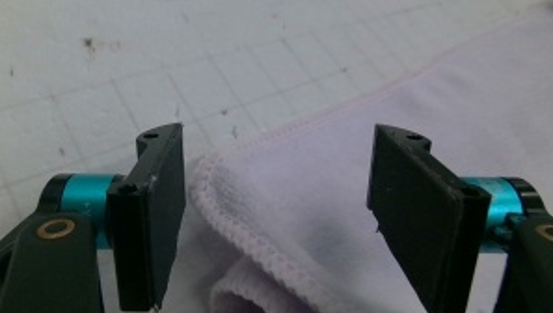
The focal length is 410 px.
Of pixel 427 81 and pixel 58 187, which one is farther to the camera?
pixel 427 81

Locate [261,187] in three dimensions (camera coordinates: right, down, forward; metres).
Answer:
(-0.005, 0.010, 0.135)

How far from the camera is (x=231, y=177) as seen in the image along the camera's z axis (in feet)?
0.403

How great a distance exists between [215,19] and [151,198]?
4.67 inches

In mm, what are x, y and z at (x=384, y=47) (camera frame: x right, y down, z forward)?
(55, -56, 210)

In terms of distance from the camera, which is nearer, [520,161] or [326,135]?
[326,135]

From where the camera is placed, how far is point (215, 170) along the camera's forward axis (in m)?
0.111

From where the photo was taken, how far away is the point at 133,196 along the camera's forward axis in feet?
0.217

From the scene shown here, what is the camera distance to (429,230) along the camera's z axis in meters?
0.081

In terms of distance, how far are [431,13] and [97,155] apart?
0.714 feet

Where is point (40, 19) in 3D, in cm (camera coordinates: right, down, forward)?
(-8.2, -4.7, 13.0)

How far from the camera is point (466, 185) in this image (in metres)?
0.077

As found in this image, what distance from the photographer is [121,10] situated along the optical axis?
0.148 meters

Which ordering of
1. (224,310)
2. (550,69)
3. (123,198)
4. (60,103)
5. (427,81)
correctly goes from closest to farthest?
(123,198) → (224,310) → (60,103) → (427,81) → (550,69)

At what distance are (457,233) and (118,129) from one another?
0.097m

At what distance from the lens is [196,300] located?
0.102m

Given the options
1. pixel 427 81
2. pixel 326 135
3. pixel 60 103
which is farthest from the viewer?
pixel 427 81

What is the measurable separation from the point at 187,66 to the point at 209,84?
0.011m

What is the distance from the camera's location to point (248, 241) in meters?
0.089

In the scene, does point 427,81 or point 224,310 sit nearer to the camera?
point 224,310

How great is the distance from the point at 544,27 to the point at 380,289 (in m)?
0.285

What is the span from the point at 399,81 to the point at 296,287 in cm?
14.2

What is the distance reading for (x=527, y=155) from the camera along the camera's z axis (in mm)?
209
